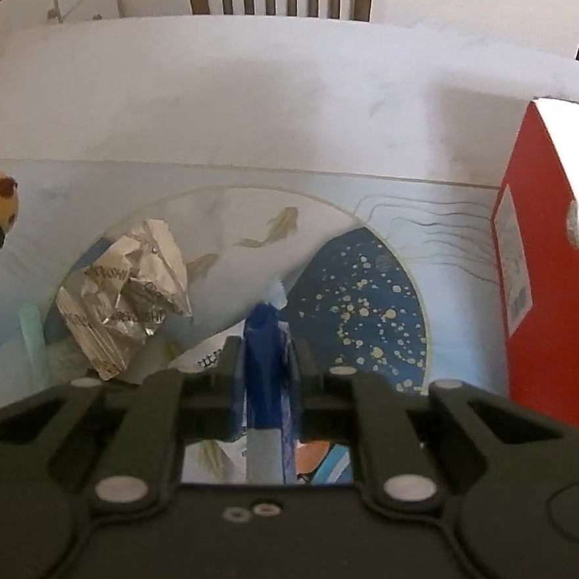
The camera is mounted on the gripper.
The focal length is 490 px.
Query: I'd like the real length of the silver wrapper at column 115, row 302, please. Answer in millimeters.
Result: 83 millimeters
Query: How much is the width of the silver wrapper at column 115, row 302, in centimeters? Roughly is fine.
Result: 6 centimeters
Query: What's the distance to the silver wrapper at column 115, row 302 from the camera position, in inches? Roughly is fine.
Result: 10 inches
